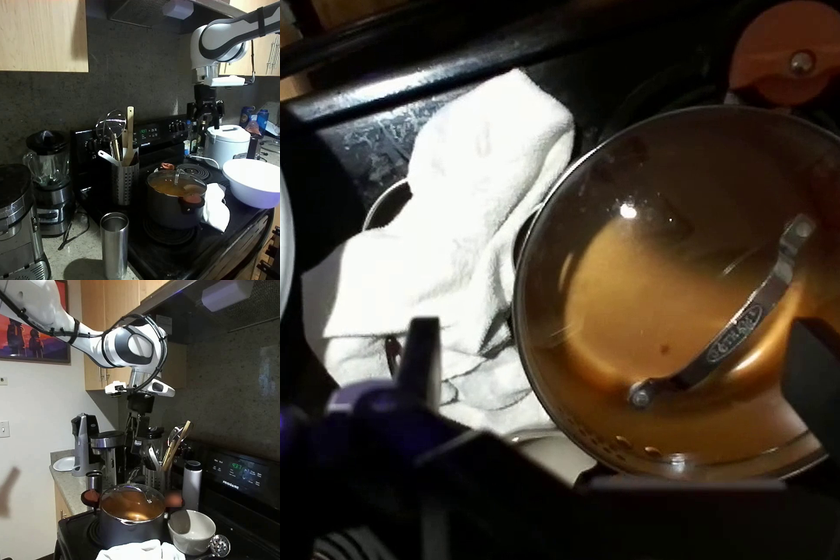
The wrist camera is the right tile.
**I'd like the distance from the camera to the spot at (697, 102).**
~50.3 centimetres

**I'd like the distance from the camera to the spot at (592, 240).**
~46.1 centimetres

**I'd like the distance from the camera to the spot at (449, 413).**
~51.4 centimetres

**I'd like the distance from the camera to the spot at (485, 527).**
~8.4 centimetres

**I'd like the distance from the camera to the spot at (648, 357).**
~48.0 centimetres

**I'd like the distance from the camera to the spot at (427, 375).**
~12.7 centimetres

